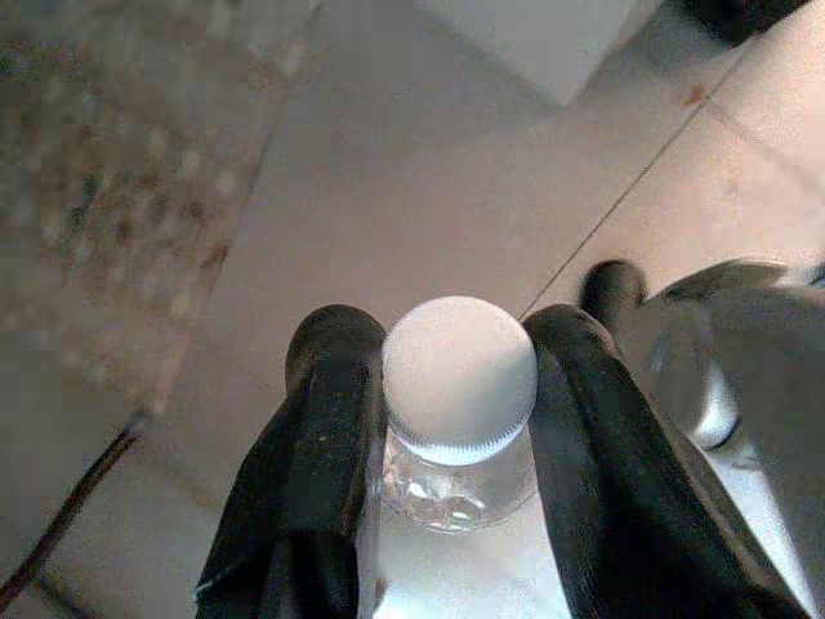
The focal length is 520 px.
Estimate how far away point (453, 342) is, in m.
0.089
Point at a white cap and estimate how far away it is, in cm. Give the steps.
Location: (459, 357)
Edge pixels: (460, 297), (460, 464)
Apparent size = 464 - 297 = 167 px
Physical size ≈ 2.9 cm
Depth = focal length * physical size / apparent size = 520 * 2.9 / 167 = 9.0 cm
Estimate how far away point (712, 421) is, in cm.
25.0
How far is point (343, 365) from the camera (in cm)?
7.6
